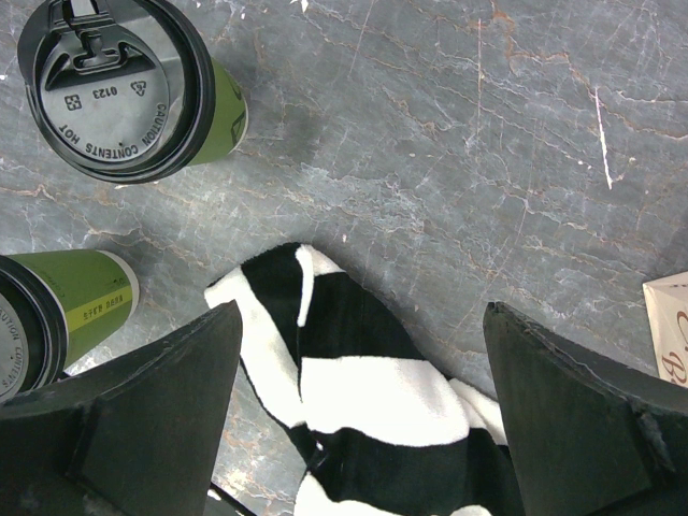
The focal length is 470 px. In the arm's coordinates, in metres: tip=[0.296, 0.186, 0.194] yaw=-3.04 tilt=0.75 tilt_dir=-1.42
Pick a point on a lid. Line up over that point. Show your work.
Lid: at (116, 69)
Going straight down, the gripper lands at: (376, 246)
Error right in the picture ≈ -0.114 m
Error up in the picture ≈ 0.094 m
Picture right, in the arm's axes = (cos(yaw), sin(yaw)) = (cos(-3.04), sin(-3.04)) = (-0.995, -0.101)
Picture up, in the arm's axes = (-sin(yaw), cos(yaw)) = (0.101, -0.995)
Move = error right × picture right + error up × picture up = -0.114 × (-0.995, -0.101) + 0.094 × (0.101, -0.995) = (0.123, -0.082) m
Goal = tip + move = (0.296, 0.186) + (0.123, -0.082) = (0.419, 0.104) m
Distance to move = √(0.123² + (-0.082)²) = 0.148 m
Lined up to begin with (within 0.02 m)? 0.148 ≥ 0.02, so no
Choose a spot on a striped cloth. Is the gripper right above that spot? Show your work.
Striped cloth: at (396, 430)
Going straight down, the gripper lands at: (376, 246)
Error right in the picture ≈ 0.014 m
Error up in the picture ≈ -0.116 m
Picture right, in the arm's axes = (cos(yaw), sin(yaw)) = (cos(-3.04), sin(-3.04)) = (-0.995, -0.101)
Picture up, in the arm's axes = (-sin(yaw), cos(yaw)) = (0.101, -0.995)
Move = error right × picture right + error up × picture up = 0.014 × (-0.995, -0.101) + (-0.116) × (0.101, -0.995) = (-0.026, 0.114) m
Goal = tip + move = (0.296, 0.186) + (-0.026, 0.114) = (0.270, 0.300) m
Distance to move = √((-0.026)² + 0.114²) = 0.117 m
Lined up (within 0.02 m)? 0.117 ≥ 0.02, so no
